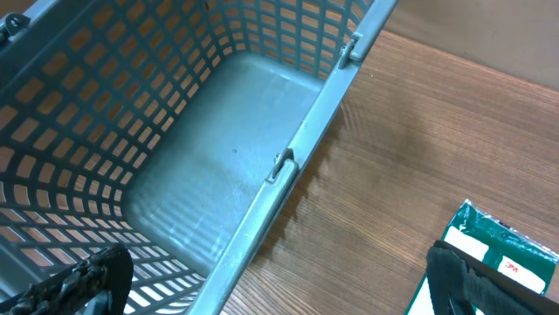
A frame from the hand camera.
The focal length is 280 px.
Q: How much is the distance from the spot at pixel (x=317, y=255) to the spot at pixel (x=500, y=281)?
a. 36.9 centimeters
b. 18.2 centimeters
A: a
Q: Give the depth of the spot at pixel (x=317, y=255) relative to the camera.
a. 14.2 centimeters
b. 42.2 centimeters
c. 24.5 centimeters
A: b
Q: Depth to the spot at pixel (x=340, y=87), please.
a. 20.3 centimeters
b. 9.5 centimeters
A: a
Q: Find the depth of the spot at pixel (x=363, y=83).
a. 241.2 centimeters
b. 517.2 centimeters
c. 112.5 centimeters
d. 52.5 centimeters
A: d
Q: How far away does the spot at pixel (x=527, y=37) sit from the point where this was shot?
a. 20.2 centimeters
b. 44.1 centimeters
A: b
